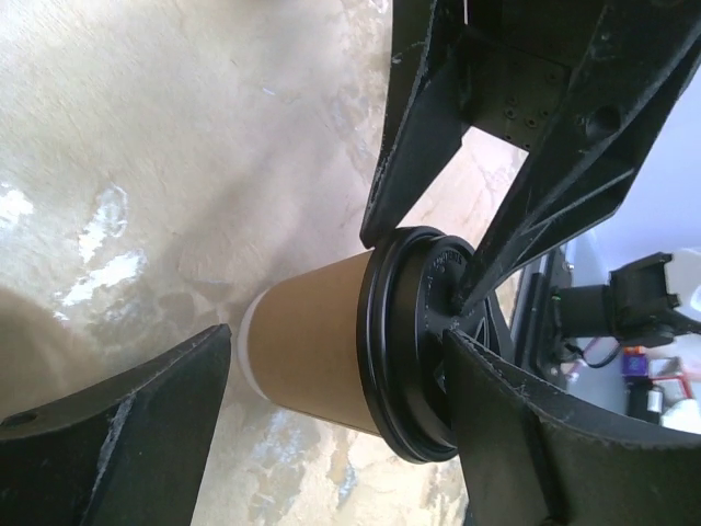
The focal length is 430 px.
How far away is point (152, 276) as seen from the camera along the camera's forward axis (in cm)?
17.8

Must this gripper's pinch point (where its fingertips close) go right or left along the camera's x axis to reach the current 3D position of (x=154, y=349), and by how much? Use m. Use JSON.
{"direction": "left", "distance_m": 0.075}

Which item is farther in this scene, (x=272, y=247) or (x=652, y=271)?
(x=652, y=271)

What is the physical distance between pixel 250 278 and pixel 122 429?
138 millimetres

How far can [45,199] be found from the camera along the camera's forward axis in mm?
152

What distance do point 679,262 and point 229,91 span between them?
0.44m

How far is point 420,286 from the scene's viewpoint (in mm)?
142

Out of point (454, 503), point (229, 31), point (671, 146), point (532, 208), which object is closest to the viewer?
point (532, 208)

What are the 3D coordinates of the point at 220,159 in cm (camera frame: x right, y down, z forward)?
(-6.8, -5.3, 21.0)

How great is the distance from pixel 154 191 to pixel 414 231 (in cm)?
11.3

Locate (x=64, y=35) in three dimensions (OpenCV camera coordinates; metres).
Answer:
(-0.114, -0.090, 0.164)

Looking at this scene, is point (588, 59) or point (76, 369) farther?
point (76, 369)

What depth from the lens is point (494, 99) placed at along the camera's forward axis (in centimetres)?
17.6

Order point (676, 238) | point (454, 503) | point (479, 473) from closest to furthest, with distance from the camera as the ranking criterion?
point (479, 473), point (454, 503), point (676, 238)

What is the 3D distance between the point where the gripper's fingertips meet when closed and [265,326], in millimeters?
50

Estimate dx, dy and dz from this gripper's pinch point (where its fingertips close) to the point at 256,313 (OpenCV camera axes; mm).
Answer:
(-38, -2, 49)

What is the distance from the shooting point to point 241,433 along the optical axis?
0.20m

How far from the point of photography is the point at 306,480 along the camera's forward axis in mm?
223

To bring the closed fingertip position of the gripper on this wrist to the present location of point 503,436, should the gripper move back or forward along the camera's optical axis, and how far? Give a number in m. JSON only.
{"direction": "back", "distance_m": 0.060}

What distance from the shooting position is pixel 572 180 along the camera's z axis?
128mm

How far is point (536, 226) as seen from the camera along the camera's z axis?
0.487ft

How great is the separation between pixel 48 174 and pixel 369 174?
19.3 centimetres

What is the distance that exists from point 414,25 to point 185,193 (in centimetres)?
12.0

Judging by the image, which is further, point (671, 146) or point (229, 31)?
point (671, 146)

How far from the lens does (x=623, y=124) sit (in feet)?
0.37

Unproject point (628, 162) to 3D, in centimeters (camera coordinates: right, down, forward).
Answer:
(9.4, -3.6, 14.6)

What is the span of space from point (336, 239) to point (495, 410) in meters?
0.18
